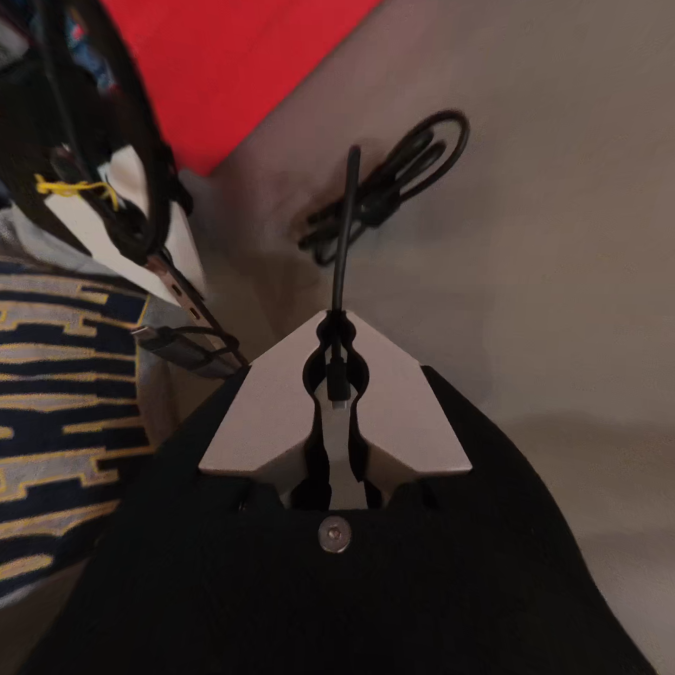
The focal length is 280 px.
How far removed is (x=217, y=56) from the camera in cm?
22.1

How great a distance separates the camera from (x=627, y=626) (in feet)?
0.440

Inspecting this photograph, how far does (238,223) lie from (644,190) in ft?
0.969

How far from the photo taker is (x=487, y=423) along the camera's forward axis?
0.247ft

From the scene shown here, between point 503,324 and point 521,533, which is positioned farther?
point 503,324

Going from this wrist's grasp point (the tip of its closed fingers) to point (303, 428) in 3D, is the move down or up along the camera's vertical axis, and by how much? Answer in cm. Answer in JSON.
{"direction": "down", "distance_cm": 3.7}

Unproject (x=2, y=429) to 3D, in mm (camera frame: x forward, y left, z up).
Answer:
(199, 236, -65)

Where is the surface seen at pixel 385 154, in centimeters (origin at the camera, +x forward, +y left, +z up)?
(22.2, -3.8, 14.4)

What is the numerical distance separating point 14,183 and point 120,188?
59mm

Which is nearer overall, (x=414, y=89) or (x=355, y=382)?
(x=355, y=382)

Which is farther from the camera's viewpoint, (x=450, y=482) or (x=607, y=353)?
(x=607, y=353)

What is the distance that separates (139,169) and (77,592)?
8.47 inches

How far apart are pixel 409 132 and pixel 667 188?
0.153 meters

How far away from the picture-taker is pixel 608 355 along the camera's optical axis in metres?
0.150

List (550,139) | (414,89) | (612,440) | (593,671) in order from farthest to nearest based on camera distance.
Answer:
1. (414,89)
2. (550,139)
3. (612,440)
4. (593,671)

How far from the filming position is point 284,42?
0.234 metres

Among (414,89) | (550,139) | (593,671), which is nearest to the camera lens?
(593,671)

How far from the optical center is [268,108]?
275 mm

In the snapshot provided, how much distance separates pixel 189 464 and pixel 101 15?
14.8 cm

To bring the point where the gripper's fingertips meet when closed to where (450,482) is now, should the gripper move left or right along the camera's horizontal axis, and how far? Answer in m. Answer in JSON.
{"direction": "right", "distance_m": 0.025}

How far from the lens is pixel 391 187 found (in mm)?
191

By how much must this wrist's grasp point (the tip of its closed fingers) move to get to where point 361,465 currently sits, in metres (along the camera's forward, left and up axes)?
(-0.079, -0.006, -0.047)

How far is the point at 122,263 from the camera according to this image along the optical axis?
18.3 cm

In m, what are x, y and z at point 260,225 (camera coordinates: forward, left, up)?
(0.268, 0.073, 0.106)

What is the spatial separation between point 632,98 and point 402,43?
0.168 metres

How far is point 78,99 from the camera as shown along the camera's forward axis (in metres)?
0.168

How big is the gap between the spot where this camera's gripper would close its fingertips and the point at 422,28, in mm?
248
